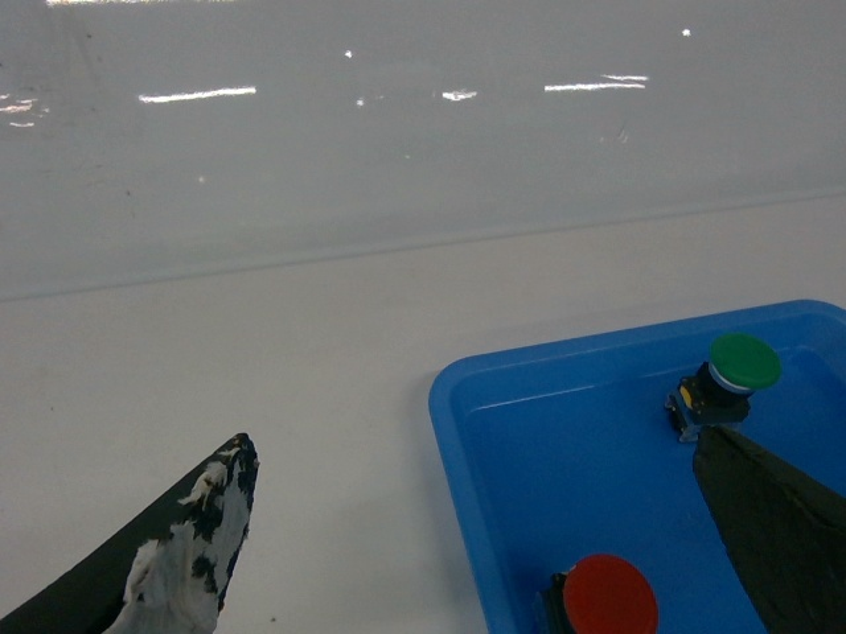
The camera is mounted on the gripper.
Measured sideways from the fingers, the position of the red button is 6cm to the right.
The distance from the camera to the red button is 22cm.
